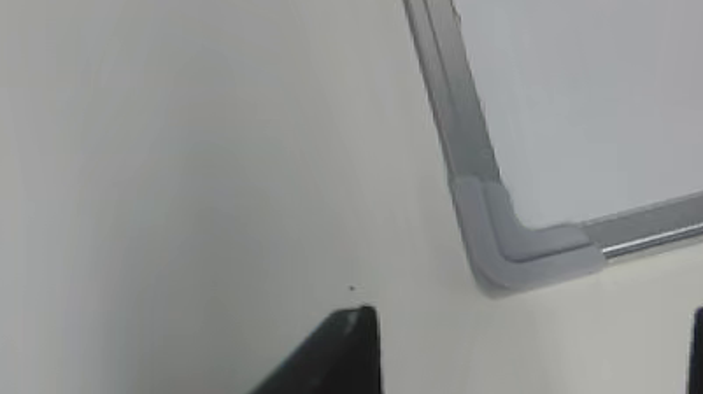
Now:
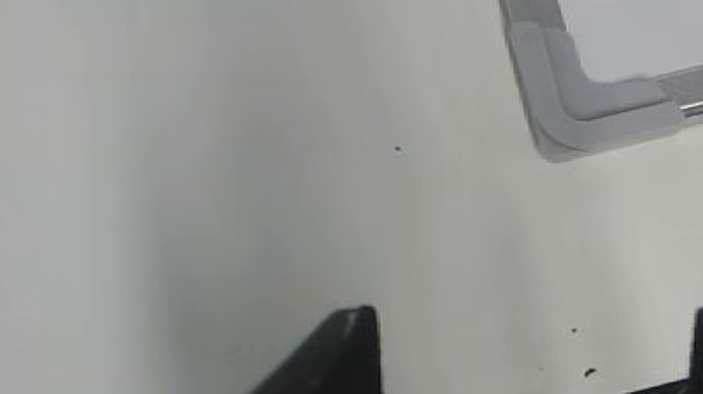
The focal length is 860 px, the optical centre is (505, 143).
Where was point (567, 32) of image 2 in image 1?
[503, 184]
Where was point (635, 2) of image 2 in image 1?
[562, 158]
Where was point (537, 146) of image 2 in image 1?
[477, 285]
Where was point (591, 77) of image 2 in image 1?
[524, 224]
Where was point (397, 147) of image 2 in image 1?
[350, 287]
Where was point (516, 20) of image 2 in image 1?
[458, 174]
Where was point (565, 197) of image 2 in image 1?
[503, 331]
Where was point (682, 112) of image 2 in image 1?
[604, 255]
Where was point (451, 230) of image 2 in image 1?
[400, 364]
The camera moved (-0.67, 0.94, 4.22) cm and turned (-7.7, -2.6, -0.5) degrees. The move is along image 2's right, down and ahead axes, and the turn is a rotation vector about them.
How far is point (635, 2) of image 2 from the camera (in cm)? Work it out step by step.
Same point in image 1: (562, 158)
Lens distortion: small
With the camera's turn undone = (562, 158) rotated by (7.7, 2.6, 0.5) degrees = (602, 42)
Shift in y = 42 - 2 = 40 px
Pixels from centre = 42 - 143 = -101 px
Depth = (focal length * move down - pixels from centre * move ahead) / shift = (860 * 0.94 - (-101) * 4.22) / 40 = (808.4 - (-426.22)) / 40 = 1234.62 / 40 = 30.9 cm
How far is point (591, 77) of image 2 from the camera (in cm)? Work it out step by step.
Same point in image 1: (524, 224)
Lens distortion: small
With the camera's turn undone = (524, 224) rotated by (7.7, 2.6, 0.5) degrees = (563, 109)
Shift in y = 109 - 77 = 32 px
Pixels from centre = 109 - 143 = -34 px
Depth = (focal length * move down - pixels from centre * move ahead) / shift = (860 * 0.94 - (-34) * 4.22) / 32 = (808.4 - (-143.48)) / 32 = 951.88 / 32 = 29.7 cm
